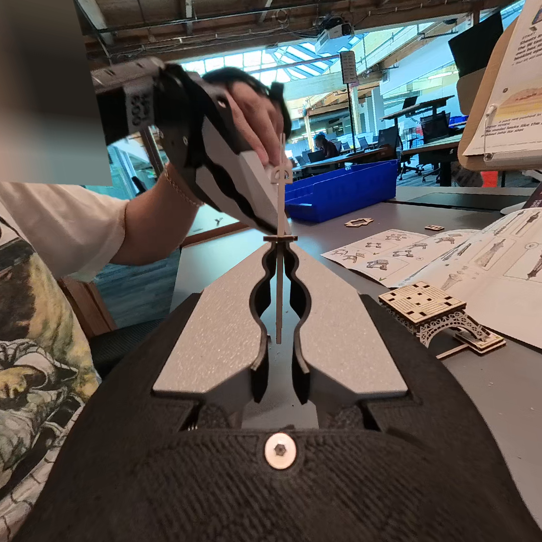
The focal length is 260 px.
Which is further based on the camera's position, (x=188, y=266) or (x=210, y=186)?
(x=188, y=266)

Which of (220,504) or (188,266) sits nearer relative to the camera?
(220,504)

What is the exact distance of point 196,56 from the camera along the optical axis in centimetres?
446.7

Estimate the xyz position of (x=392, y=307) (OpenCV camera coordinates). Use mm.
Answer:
(104, 30, 220)

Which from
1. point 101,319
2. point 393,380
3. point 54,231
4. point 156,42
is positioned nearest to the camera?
point 393,380

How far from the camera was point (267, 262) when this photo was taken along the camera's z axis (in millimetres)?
116

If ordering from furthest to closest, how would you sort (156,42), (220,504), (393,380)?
1. (156,42)
2. (393,380)
3. (220,504)

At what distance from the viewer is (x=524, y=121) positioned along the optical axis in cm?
35.3

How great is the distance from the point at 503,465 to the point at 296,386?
1.89 inches

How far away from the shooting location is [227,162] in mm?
190

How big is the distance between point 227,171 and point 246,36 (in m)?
6.004

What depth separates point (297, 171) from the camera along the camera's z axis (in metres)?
4.527

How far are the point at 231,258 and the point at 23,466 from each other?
17.35 inches

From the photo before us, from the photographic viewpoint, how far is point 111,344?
16.84 inches

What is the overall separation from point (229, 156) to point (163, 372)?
0.516 ft

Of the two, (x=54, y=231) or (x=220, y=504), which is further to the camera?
(x=54, y=231)

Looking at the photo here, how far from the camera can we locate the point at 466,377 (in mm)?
184

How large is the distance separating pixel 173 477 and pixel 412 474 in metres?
0.042

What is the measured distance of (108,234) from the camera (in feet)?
1.229

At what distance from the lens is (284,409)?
200 millimetres

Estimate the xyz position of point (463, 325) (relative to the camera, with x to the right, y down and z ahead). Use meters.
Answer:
(0.152, 0.043, 0.202)

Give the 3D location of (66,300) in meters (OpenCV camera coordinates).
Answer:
(-0.225, 0.032, 0.301)

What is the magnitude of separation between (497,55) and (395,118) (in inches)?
215.32
